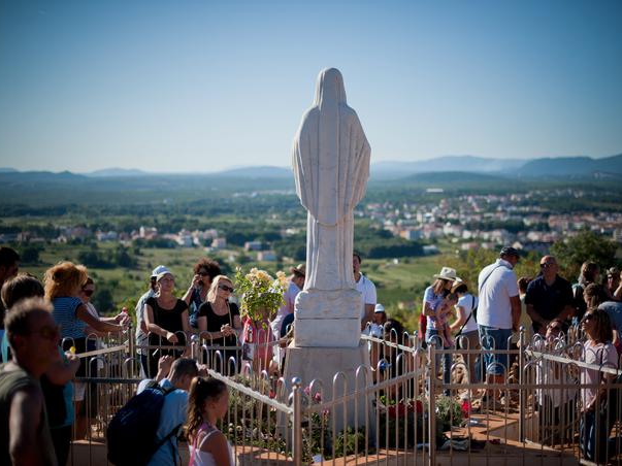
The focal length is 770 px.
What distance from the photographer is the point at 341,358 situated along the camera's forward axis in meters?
8.32

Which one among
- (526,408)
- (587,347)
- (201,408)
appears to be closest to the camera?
(201,408)

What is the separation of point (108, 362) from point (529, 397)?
17.1ft

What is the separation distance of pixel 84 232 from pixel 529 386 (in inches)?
2923

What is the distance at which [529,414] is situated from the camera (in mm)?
9024

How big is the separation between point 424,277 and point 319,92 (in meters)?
67.0

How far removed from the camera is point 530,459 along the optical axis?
24.5 feet

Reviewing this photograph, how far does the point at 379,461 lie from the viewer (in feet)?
23.0

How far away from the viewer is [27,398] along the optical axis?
380 cm

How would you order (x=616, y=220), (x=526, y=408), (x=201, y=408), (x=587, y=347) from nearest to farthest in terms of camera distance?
(x=201, y=408) → (x=587, y=347) → (x=526, y=408) → (x=616, y=220)

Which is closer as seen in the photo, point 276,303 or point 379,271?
point 276,303

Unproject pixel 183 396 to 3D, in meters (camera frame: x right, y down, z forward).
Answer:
(-0.86, 1.10, 5.18)

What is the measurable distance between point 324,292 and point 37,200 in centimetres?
7214

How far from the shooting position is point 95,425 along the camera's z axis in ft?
30.9

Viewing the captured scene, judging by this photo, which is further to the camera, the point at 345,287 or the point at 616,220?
the point at 616,220

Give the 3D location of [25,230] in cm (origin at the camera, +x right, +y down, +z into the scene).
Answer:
(-1761, -16, 4768)

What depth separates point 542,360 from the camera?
8275mm

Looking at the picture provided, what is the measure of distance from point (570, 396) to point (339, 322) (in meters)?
2.67

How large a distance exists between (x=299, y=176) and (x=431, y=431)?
3.12 metres

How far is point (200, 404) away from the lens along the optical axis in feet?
17.0

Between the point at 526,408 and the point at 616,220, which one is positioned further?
the point at 616,220

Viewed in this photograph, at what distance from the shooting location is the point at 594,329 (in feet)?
25.2

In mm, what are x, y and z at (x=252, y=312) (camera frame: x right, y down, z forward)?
(-792, 1077, 10373)
